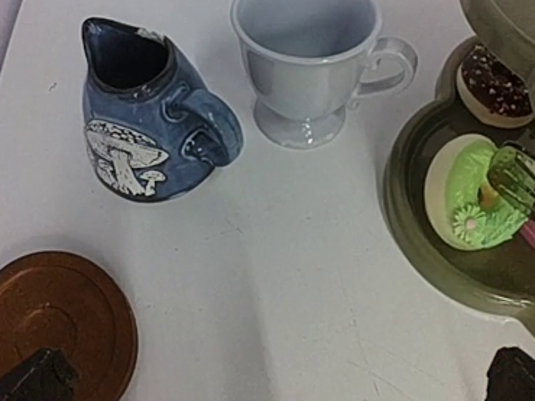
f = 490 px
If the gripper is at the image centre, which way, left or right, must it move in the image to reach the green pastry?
Right.
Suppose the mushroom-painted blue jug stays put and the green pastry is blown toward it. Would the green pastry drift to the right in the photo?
No.
